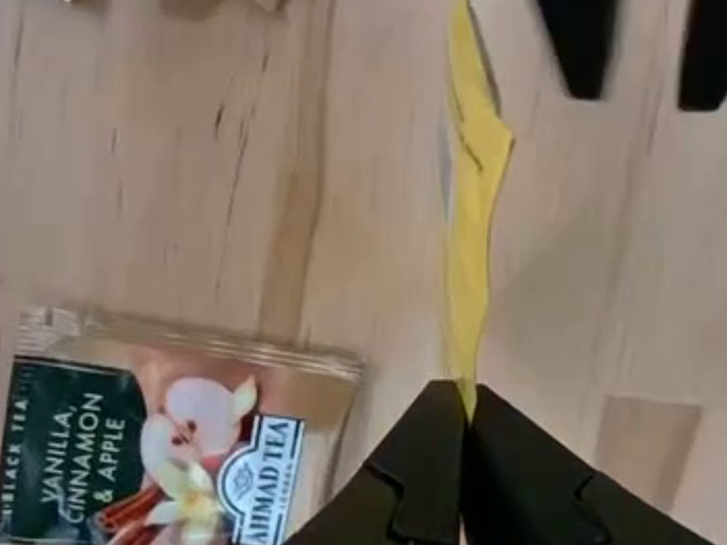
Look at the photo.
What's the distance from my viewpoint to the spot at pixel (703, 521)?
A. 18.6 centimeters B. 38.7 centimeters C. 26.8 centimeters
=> A
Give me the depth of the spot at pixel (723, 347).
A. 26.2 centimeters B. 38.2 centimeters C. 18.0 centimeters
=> C
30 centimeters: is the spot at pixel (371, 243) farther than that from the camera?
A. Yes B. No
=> B
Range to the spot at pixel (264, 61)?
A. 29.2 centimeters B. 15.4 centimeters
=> B
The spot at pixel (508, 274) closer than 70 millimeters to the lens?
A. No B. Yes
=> A
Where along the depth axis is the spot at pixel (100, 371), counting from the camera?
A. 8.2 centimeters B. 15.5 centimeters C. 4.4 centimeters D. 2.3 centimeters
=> B
